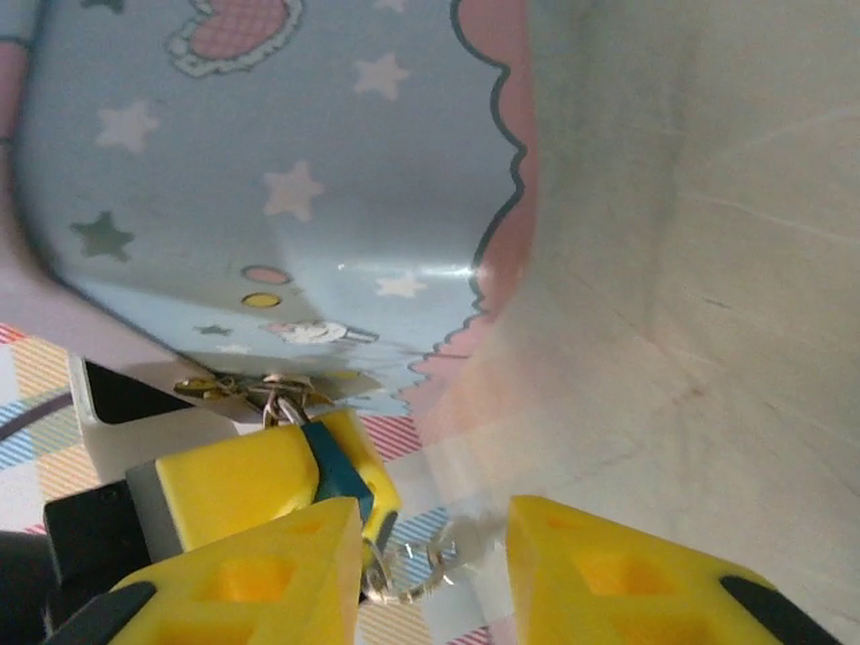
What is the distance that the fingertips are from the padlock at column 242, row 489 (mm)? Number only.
49

